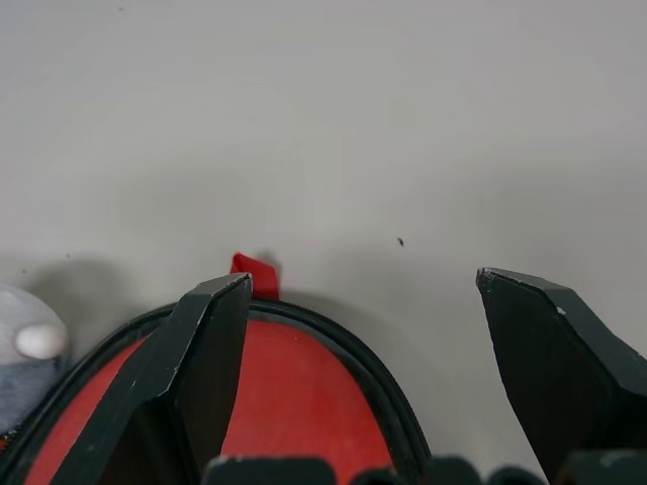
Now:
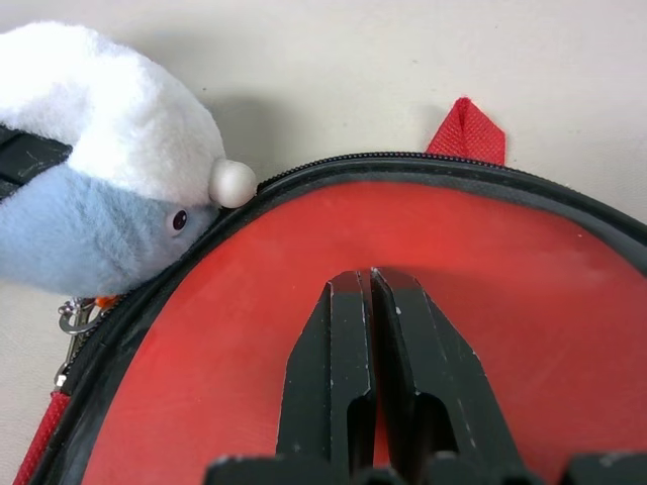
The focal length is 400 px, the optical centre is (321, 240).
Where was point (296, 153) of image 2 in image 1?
[146, 296]
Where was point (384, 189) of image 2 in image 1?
hidden
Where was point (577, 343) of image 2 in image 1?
[315, 403]
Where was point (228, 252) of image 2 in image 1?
[96, 390]
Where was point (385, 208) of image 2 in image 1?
hidden
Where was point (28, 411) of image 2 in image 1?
out of view
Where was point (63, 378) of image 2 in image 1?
out of view
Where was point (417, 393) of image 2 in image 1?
on the gripper
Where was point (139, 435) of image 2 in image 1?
out of view
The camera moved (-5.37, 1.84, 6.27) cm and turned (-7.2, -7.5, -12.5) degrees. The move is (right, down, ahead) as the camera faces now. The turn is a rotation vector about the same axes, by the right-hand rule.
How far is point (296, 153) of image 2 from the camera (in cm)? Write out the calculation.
In image 1: (146, 296)
Lens distortion: small
With the camera's turn undone = (146, 296) rotated by (7.2, 7.5, 12.5) degrees = (203, 213)
Parallax in x = 203 - 296 = -93 px
Pixels from centre = 203 - 321 = -118 px
Depth = (focal length × move right - pixels from centre × move ahead) / parallax = (400 × (-5.37) - (-118) × 6.27) / (-93) = (-2148 - (-739.86)) / (-93) = -1408.14 / (-93) = 15.1 cm
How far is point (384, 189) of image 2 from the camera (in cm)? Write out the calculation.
In image 1: hidden, so can't triangulate
Estimated depth ≈ 12.1 cm
